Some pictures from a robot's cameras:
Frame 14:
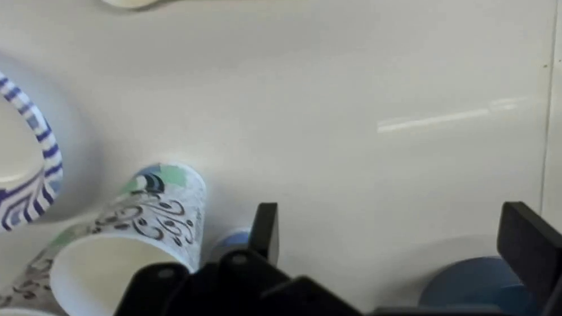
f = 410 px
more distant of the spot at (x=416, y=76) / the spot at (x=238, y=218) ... The spot at (x=238, y=218)
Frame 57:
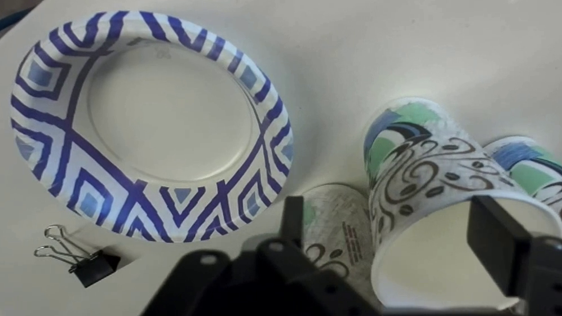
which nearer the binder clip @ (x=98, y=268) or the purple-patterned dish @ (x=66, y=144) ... The purple-patterned dish
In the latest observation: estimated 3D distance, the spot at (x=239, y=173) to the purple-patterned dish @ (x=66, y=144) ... 103 millimetres
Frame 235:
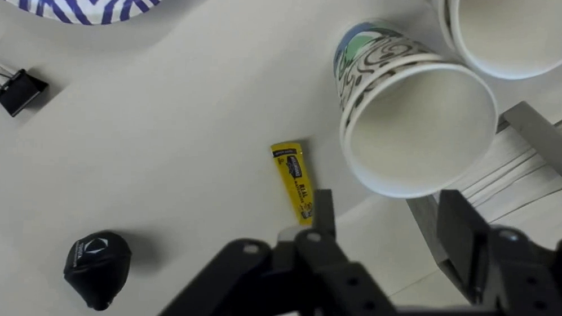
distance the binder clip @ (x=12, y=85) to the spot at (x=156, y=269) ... 230 millimetres
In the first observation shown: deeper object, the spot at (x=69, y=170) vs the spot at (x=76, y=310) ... The spot at (x=69, y=170)
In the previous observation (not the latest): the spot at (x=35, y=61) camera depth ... 210 millimetres
